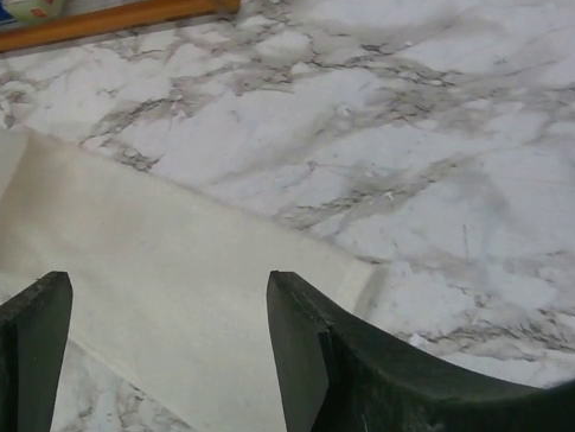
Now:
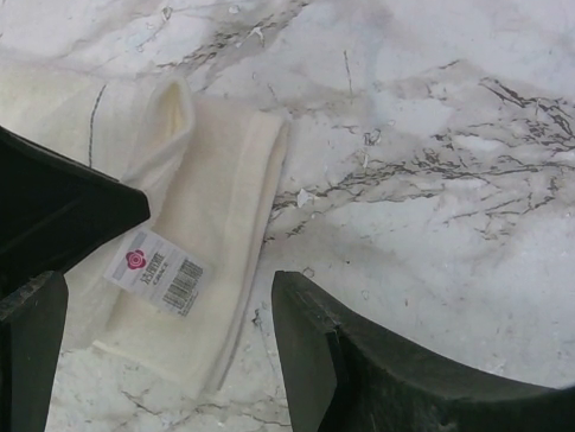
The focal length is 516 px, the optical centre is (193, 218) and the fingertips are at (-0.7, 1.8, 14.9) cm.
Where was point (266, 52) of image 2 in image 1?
[394, 213]
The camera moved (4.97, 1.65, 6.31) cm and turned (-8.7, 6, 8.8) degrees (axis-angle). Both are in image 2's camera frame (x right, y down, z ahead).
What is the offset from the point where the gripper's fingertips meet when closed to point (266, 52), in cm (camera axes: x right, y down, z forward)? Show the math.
In image 1: (394, 213)
Lens distortion: small
Without the rotation = (394, 213) rotated by (8.7, -6, -8.8) degrees = (328, 109)
Shift in x = 328 - 266 = 62 px
Pixels from centre = 328 - 193 = 135 px
Depth = (focal length * move right - pixels from centre * move ahead) / shift = (516 * 4.97 - 135 * 6.31) / 62 = (2564.52 - 851.85) / 62 = 1712.67 / 62 = 27.6 cm
Right of the camera = (x - centre x) * depth / focal length = (266 - 193) * 27.6 / 516 = 3.9 cm
Down from the camera = (y - centre y) * depth / focal length = (52 - 218) * 27.6 / 516 = -8.9 cm
Offset = (right, down, depth) - fingertips = (3.9, -8.9, 27.6) - (-0.7, 1.8, 14.9) = (4.6, -10.7, 12.7) cm
Between the fingers? no
